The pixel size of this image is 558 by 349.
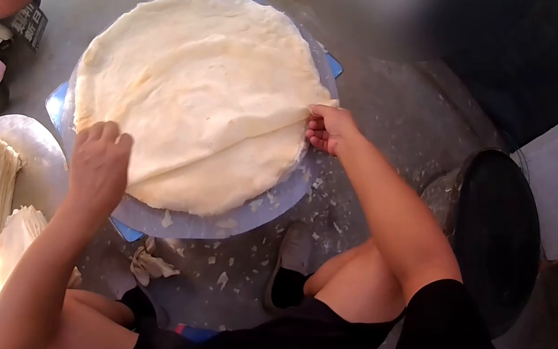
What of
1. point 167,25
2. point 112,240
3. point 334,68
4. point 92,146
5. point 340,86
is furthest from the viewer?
point 340,86

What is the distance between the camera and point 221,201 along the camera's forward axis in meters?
0.455

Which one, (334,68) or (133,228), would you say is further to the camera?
(334,68)

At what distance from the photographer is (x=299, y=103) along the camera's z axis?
1.710 feet

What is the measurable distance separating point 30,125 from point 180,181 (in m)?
0.459

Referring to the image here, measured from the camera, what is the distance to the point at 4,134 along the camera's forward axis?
1.466 feet

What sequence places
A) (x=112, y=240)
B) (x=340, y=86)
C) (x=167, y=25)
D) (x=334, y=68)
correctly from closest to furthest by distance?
(x=167, y=25), (x=334, y=68), (x=112, y=240), (x=340, y=86)

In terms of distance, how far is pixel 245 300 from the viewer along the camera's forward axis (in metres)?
0.739

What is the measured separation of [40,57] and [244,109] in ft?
3.371

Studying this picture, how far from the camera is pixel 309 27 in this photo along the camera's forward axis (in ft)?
3.285

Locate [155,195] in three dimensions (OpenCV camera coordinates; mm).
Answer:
(-208, 39, 436)

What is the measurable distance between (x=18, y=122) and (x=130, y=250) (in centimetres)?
49.0

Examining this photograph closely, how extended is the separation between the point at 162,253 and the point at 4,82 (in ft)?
2.986

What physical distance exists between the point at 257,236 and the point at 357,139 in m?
0.476

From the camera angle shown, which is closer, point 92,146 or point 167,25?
point 92,146

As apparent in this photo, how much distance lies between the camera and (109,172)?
0.979 feet

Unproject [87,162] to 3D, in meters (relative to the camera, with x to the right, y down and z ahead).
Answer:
(-0.236, -0.011, 0.285)

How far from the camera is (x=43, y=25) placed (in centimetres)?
73.5

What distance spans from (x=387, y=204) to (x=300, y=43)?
0.405 m

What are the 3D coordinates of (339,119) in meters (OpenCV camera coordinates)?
(0.107, -0.093, 0.464)

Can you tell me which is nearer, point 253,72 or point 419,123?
point 253,72

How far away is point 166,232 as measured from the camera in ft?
1.487

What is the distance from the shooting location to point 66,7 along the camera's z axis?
2.836 ft
